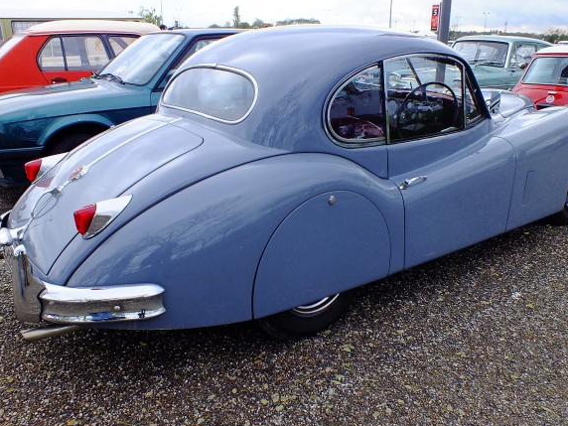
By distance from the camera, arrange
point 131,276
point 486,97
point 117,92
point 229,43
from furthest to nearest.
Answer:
point 117,92 > point 486,97 > point 229,43 > point 131,276

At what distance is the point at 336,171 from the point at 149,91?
315cm

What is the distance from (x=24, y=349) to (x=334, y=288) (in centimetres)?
171

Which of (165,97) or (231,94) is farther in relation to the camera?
(165,97)

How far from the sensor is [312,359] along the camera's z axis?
107 inches

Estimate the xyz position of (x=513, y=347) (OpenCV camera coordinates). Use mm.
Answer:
(1272, 741, 2826)

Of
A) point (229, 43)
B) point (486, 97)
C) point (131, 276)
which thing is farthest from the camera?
point (486, 97)

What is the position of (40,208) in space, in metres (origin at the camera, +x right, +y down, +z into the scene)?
(-1.29, -0.03, 2.69)

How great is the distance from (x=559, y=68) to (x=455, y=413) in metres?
5.57

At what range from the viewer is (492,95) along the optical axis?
3.84 meters

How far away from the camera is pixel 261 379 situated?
2565 millimetres

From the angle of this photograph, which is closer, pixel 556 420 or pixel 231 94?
pixel 556 420

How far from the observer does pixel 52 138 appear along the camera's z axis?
4713mm

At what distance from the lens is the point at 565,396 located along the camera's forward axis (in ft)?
8.04

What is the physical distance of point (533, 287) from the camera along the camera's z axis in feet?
11.4

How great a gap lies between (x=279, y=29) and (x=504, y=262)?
2.37m

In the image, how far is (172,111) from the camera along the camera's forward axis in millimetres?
3223

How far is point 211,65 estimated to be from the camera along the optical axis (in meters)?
3.15

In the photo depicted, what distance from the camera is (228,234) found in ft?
7.41

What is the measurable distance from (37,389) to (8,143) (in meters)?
2.81

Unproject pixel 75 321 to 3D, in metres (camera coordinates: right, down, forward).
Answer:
(-0.90, 0.47, 2.22)

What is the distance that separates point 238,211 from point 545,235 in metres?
3.17

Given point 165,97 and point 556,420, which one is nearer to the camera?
point 556,420
